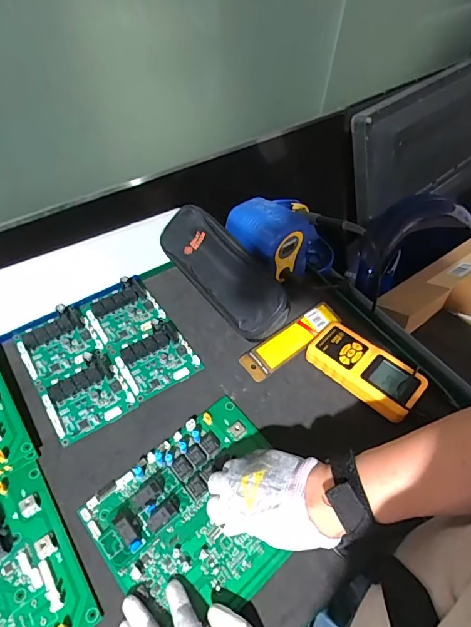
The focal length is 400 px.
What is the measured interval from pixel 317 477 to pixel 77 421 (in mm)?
286

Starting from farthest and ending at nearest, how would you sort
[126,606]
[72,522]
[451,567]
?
[72,522]
[126,606]
[451,567]

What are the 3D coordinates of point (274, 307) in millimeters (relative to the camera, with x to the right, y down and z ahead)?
(49, -8, 511)

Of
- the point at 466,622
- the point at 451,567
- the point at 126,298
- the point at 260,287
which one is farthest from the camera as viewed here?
the point at 126,298

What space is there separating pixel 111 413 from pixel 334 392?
0.277m

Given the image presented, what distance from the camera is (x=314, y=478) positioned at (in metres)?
0.350

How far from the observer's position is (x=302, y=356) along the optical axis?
1.768 feet

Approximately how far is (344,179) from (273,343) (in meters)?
0.753

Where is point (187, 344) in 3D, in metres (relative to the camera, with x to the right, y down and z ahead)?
(-0.065, 0.042, 0.540)

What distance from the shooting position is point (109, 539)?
1.296ft

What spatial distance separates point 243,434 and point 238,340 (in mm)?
131

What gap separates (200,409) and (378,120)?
0.779 metres

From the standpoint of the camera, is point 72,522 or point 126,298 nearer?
point 72,522

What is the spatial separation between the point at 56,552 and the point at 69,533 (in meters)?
0.019

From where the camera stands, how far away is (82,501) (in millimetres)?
421

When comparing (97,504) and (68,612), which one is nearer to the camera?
(68,612)

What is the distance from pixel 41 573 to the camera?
1.237 feet

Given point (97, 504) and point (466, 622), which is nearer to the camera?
point (466, 622)

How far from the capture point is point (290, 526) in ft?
1.108

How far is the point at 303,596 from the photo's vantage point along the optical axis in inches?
15.01

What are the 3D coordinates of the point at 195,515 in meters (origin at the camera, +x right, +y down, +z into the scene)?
(-0.041, 0.211, 0.416)

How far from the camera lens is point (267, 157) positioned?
3.482ft

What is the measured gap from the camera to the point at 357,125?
916 mm
